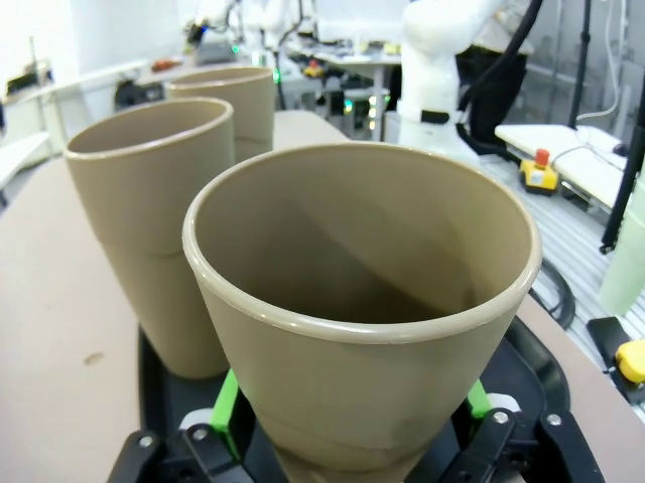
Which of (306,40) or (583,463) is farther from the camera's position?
(306,40)

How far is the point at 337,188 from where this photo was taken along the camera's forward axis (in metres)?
0.112

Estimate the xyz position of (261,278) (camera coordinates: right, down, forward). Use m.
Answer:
(-0.019, 0.010, 0.113)

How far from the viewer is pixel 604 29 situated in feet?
5.615

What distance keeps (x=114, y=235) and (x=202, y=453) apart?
0.104m

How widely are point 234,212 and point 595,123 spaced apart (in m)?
2.813

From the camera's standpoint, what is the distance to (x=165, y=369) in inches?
8.65

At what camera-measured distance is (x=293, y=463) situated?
106 millimetres

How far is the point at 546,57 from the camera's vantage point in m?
2.459

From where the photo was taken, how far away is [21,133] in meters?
2.510

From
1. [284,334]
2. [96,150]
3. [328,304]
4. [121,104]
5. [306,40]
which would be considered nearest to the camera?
[284,334]

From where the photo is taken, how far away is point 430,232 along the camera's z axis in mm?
109

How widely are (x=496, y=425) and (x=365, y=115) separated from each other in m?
3.124

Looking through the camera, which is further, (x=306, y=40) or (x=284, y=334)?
(x=306, y=40)

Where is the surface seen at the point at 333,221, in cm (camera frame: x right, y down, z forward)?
(0.3, -0.8, 11.7)

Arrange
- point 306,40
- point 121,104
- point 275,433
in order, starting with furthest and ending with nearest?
point 121,104
point 306,40
point 275,433

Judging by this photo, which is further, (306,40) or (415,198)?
(306,40)

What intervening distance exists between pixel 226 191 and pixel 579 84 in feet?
4.368

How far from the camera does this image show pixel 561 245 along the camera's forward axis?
0.587 metres

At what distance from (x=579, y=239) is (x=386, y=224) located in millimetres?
689

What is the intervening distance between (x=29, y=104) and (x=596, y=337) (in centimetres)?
395.6

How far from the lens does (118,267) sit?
0.157 metres

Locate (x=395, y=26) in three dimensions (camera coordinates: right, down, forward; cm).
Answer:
(42.9, -129.9, 185.8)
